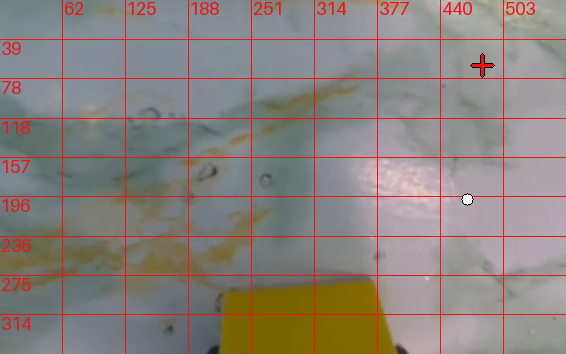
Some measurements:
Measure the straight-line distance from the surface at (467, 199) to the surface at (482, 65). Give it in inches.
1.1
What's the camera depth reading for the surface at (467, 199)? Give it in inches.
3.6
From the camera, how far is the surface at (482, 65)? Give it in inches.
3.1
